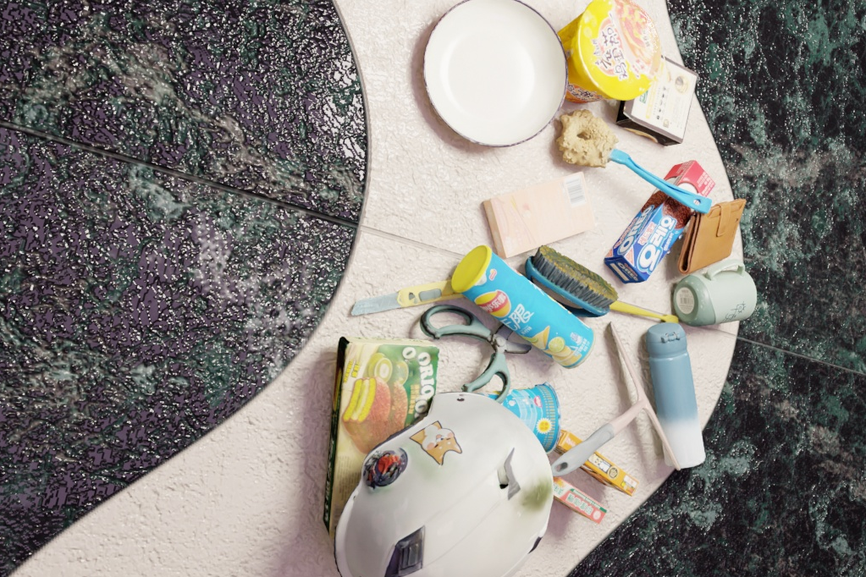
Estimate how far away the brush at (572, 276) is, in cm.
108.9
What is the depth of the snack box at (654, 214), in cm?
117.4
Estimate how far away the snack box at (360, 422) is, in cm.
94.5
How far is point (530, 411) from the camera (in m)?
0.99
